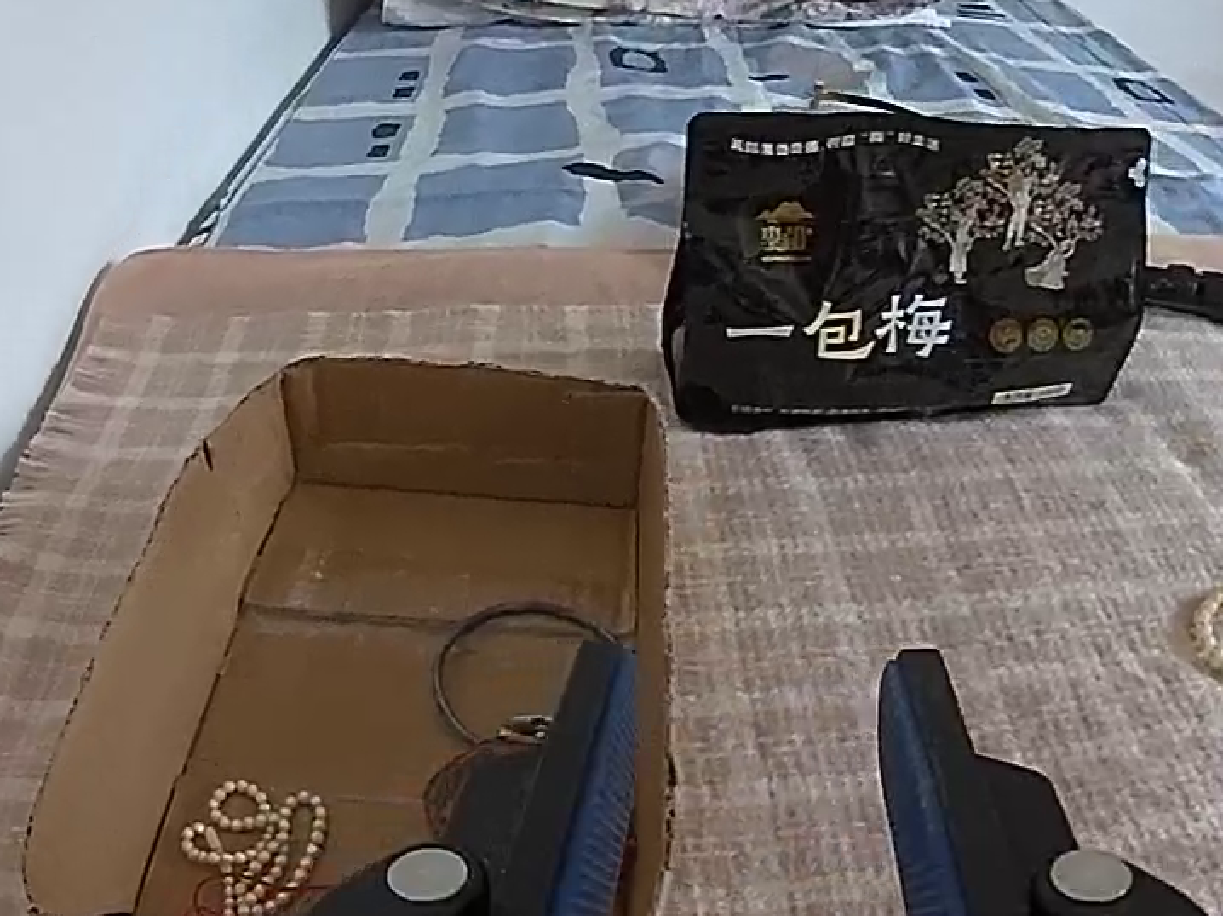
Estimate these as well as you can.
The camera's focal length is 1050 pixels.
Which half of the frame is the better place to drop a tool that must not touch the part of the brown cardboard box near <372, 499>, left or right?
right
Hit the black snack bag near <864, 261> from its left side, as seen in the image: would it move toward the picture's middle?
no
